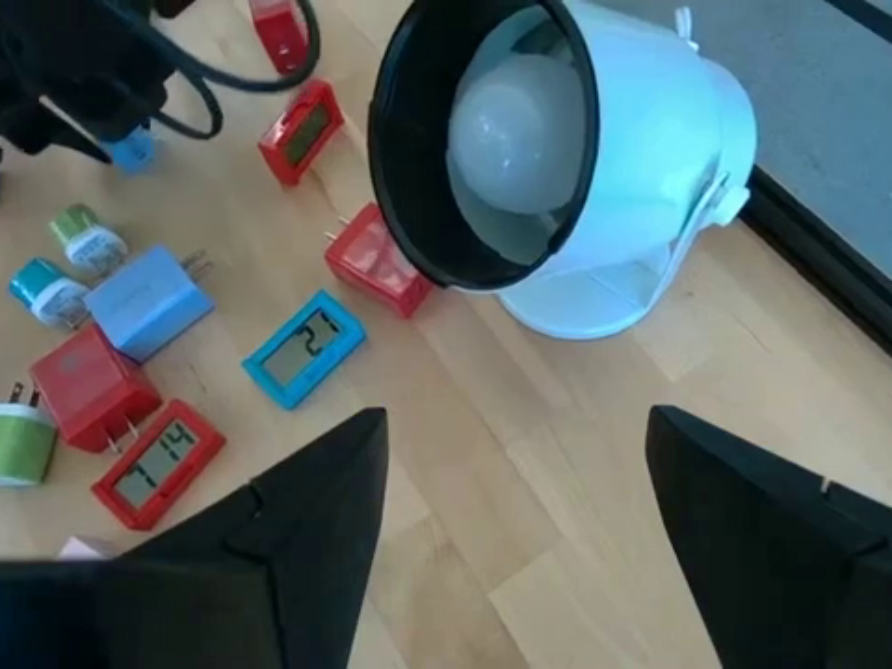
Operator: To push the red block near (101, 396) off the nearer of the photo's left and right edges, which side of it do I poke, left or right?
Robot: right
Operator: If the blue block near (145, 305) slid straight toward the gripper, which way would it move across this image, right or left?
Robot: right
